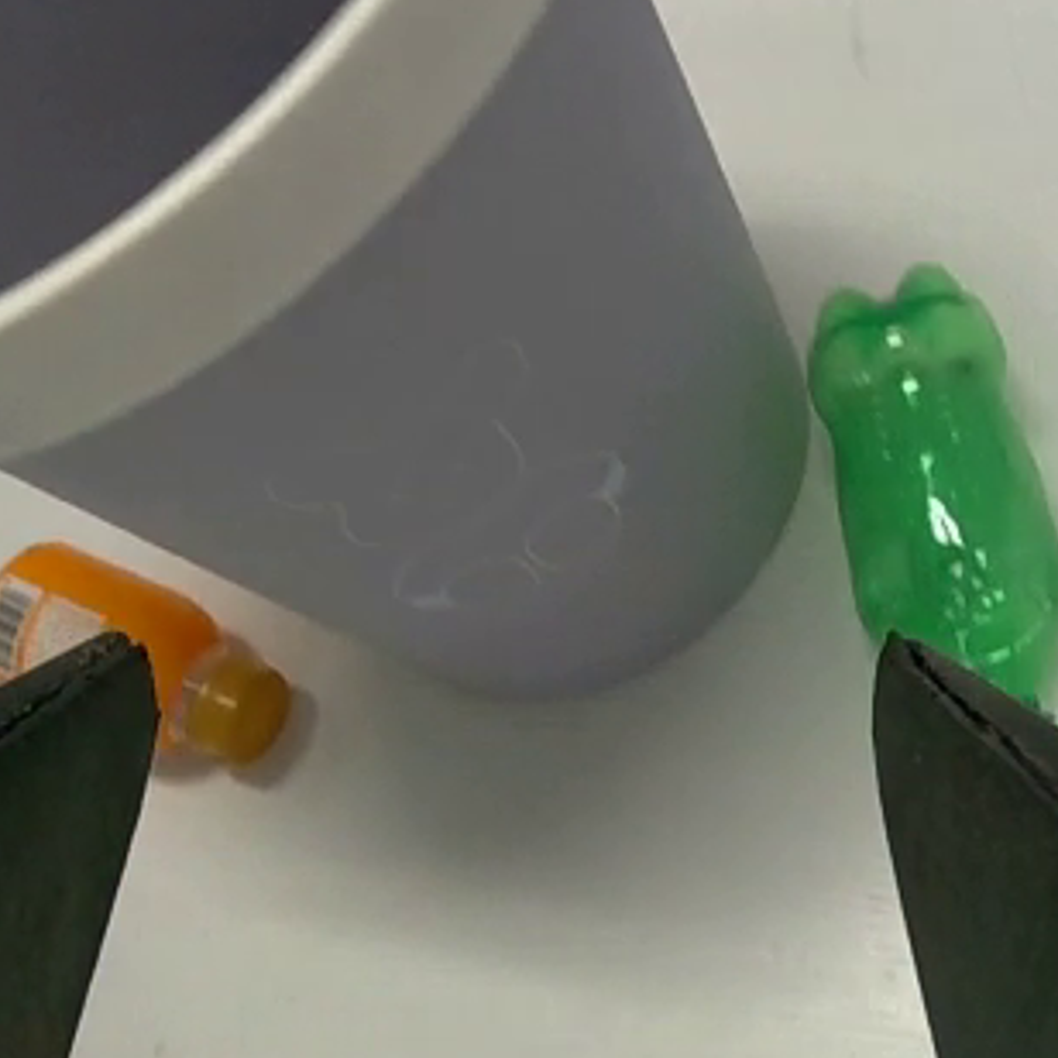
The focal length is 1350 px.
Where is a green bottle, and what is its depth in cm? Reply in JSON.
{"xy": [960, 568], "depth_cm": 39.6}
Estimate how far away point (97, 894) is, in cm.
13.4
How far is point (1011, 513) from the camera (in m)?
0.397
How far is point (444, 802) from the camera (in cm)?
48.0
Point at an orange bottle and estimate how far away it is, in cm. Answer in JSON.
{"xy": [60, 595], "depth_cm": 51.1}
